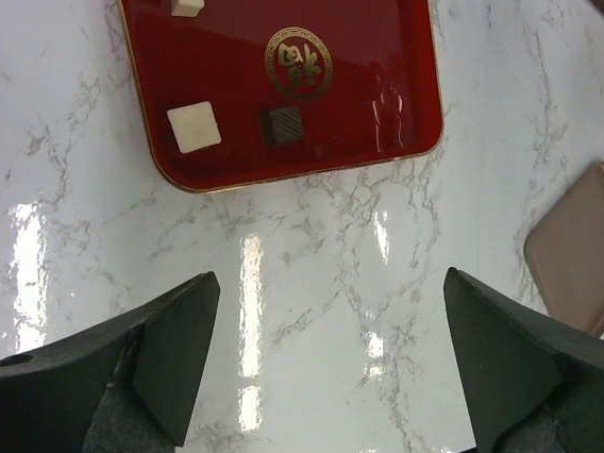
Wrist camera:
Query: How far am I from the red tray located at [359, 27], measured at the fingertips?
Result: About 10.4 in
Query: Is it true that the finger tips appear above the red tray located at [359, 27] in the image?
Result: No
